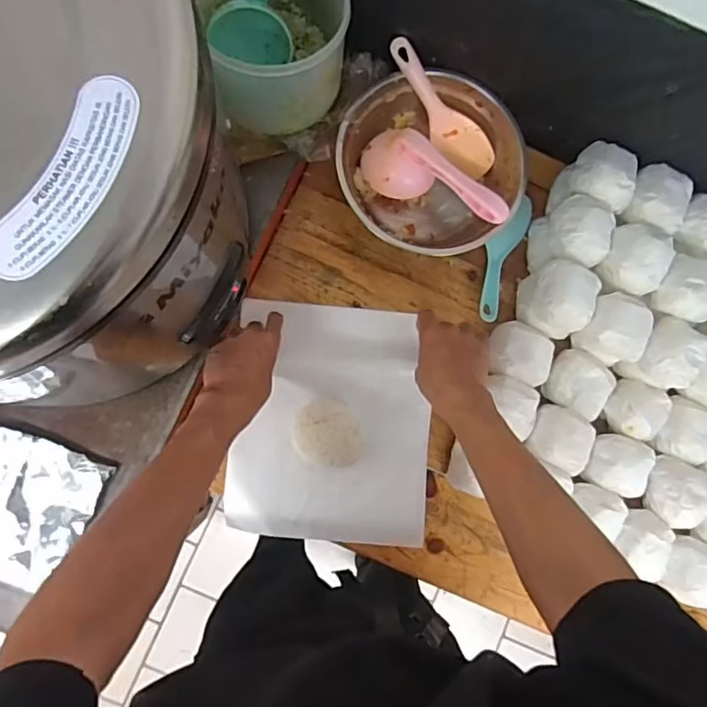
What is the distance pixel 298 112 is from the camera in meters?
0.621

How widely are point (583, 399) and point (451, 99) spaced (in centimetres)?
41.7

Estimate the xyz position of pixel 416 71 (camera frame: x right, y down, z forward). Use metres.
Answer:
(0.076, -0.339, 0.673)

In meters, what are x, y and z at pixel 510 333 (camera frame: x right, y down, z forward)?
(0.198, -0.025, 0.705)

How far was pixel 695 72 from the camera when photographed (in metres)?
0.562

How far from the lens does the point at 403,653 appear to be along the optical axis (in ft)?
1.377

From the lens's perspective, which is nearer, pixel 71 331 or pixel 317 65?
pixel 71 331

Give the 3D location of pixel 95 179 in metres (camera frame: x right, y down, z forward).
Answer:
(-0.142, -0.096, 0.309)

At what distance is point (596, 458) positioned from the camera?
70.9cm

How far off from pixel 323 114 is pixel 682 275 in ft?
1.552

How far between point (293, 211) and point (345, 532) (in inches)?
16.39

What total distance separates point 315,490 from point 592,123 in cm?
56.7

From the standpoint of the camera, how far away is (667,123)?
63.1 cm

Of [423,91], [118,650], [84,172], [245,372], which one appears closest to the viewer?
[84,172]

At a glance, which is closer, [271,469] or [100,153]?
[100,153]

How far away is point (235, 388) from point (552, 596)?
1.105 ft

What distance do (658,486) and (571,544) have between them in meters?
0.366

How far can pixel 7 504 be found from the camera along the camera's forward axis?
23.67 inches

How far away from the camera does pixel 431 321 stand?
2.172ft

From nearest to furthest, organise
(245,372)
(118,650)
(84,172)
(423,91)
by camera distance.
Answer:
(84,172) → (118,650) → (245,372) → (423,91)

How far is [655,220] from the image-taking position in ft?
2.280

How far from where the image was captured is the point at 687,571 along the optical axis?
696 millimetres

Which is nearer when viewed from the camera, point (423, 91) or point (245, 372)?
point (245, 372)
